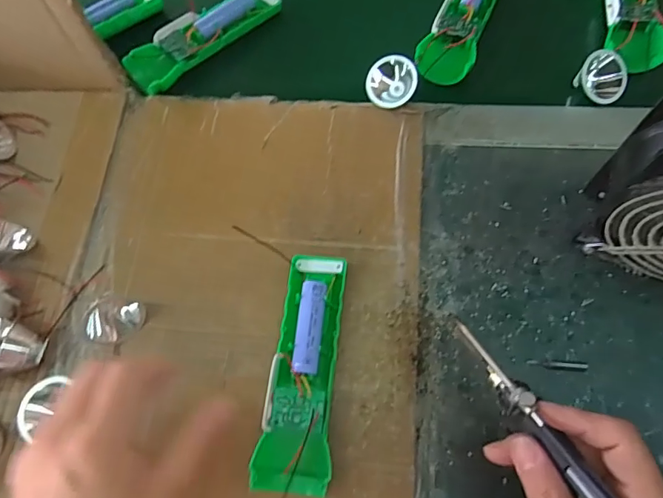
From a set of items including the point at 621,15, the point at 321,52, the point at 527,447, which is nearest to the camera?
the point at 527,447

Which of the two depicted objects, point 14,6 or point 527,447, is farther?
point 14,6

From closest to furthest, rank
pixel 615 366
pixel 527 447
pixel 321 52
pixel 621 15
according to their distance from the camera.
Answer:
pixel 527 447
pixel 615 366
pixel 621 15
pixel 321 52

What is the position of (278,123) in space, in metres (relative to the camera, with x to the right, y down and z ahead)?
(-0.045, -0.109, 0.416)

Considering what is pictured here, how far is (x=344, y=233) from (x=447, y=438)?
16.8cm

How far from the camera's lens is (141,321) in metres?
0.366

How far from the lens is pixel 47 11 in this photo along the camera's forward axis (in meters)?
0.363

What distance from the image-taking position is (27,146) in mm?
421

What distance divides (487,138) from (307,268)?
0.614 feet

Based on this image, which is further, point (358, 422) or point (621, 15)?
point (621, 15)

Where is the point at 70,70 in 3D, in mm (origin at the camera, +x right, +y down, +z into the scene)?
(-225, -153, 413)

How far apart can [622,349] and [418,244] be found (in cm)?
16.3

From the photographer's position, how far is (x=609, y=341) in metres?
0.344

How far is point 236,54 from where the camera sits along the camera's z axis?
28.84 inches

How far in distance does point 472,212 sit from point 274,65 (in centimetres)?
47.4

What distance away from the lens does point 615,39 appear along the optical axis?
388 mm

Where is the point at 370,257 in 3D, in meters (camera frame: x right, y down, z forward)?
(0.031, 0.007, 0.375)

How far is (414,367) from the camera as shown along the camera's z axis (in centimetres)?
34.8

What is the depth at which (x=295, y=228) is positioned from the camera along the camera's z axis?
1.271 ft

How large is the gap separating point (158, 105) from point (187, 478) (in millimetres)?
320

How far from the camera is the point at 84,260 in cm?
38.8

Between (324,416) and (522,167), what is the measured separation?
24.9 cm
